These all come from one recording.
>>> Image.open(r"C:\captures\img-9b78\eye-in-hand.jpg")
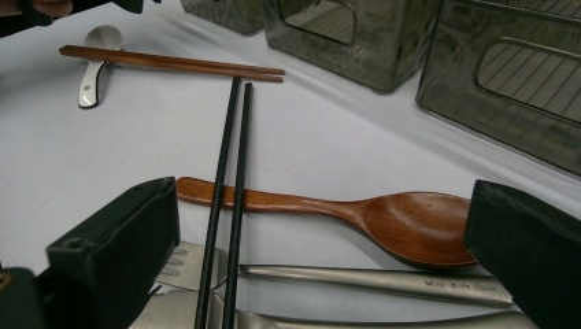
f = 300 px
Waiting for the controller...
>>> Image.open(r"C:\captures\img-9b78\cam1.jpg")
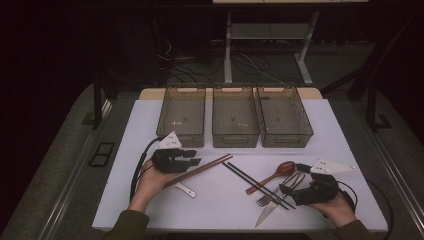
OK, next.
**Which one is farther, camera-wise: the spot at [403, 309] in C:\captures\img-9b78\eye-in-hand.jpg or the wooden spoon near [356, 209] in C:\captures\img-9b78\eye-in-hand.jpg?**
The wooden spoon near [356, 209] in C:\captures\img-9b78\eye-in-hand.jpg

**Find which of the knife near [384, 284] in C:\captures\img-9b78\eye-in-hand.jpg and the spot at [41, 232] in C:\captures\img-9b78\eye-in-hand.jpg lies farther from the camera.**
The spot at [41, 232] in C:\captures\img-9b78\eye-in-hand.jpg

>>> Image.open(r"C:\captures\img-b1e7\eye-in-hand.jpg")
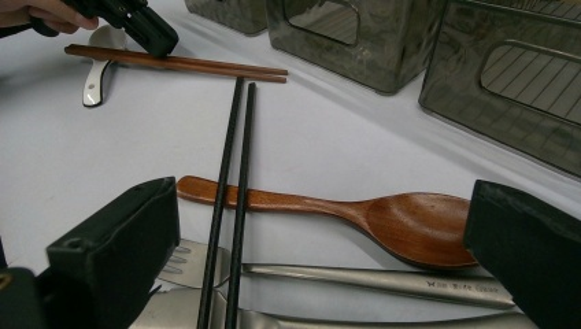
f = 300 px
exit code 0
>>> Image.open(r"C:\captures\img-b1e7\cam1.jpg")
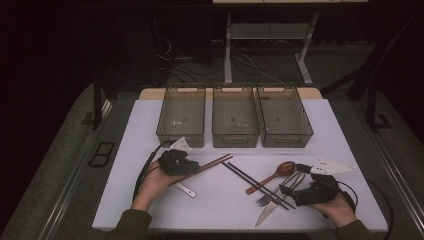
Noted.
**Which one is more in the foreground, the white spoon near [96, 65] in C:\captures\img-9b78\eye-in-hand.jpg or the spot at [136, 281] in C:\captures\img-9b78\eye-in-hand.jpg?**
The spot at [136, 281] in C:\captures\img-9b78\eye-in-hand.jpg

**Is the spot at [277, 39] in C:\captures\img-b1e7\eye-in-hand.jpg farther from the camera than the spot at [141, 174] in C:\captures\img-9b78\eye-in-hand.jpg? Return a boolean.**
True

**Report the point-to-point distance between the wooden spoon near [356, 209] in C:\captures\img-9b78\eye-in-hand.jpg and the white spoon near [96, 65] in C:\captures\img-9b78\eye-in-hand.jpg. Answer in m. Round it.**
Around 0.30 meters

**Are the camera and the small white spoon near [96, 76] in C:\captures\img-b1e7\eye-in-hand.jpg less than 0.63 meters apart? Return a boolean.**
True

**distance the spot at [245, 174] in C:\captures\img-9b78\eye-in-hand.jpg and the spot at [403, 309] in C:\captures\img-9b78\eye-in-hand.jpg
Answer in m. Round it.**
Around 0.12 meters

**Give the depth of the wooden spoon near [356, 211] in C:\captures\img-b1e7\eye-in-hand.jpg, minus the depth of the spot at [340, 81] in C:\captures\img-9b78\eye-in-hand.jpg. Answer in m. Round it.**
-0.10 meters

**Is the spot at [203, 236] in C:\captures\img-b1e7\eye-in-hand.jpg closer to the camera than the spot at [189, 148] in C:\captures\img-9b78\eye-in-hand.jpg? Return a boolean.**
True

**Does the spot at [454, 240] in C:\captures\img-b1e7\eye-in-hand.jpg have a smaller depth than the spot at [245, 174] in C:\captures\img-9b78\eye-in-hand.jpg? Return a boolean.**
True

